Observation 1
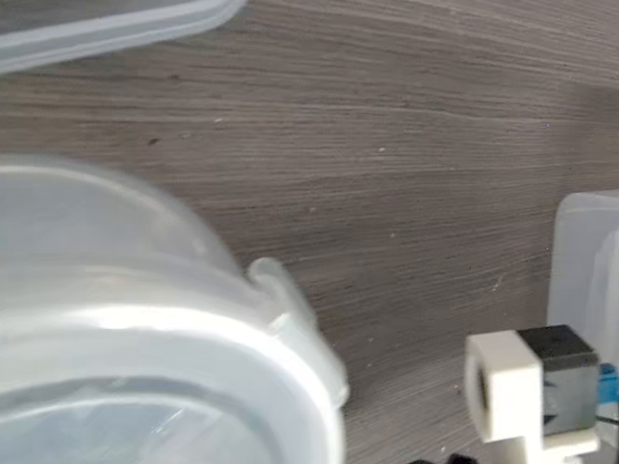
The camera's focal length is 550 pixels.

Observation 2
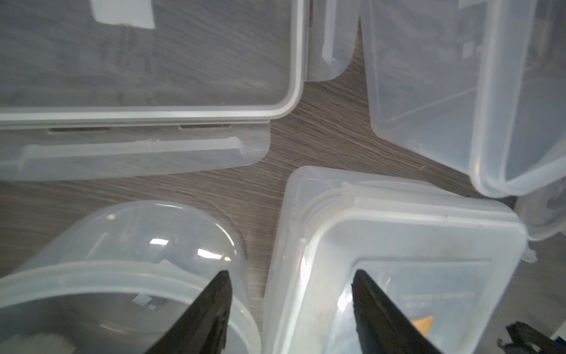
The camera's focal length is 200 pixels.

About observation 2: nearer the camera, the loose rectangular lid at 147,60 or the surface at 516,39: The surface at 516,39.
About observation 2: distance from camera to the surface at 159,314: 18.7 centimetres.
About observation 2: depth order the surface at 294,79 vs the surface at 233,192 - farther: The surface at 233,192.
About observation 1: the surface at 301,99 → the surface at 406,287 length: 11.9 centimetres.
